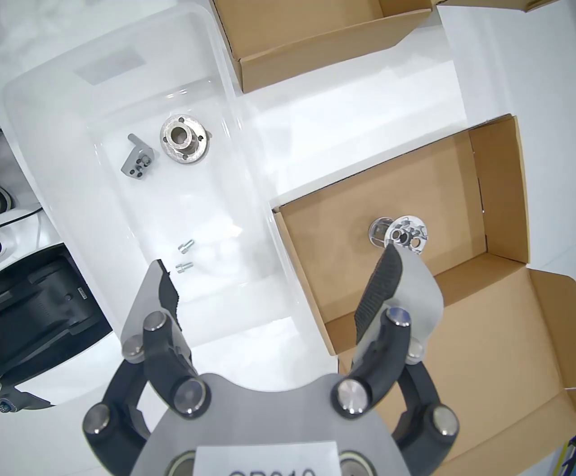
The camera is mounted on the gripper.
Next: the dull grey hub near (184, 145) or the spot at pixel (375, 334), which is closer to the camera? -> The spot at pixel (375, 334).
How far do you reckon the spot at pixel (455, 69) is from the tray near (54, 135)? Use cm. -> About 56.2cm.
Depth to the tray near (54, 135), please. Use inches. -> About 10.0in.
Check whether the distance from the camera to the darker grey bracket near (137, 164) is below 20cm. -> No.
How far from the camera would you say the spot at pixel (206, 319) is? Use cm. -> About 33.5cm.
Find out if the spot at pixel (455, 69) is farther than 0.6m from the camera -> No.
